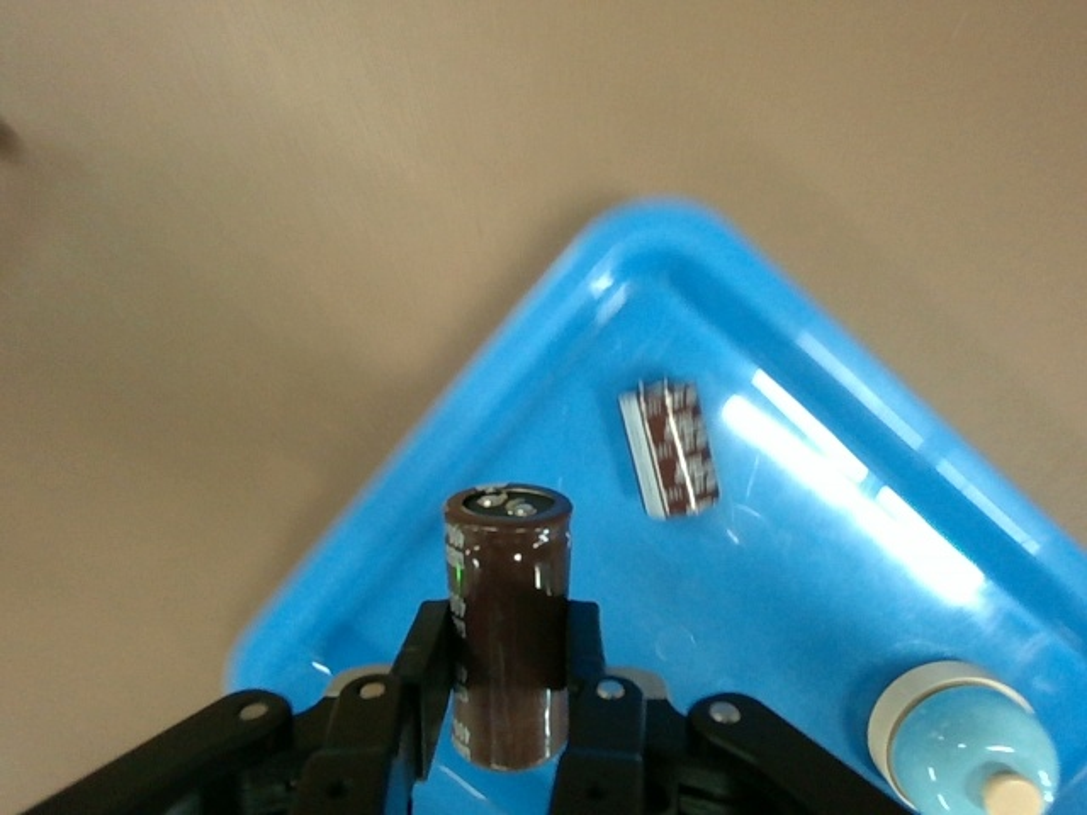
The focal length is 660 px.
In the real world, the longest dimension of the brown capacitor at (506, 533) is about 6.5 centimeters.
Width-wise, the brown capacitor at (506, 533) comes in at 2.4 centimeters.
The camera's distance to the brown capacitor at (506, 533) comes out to 14.0 centimeters.
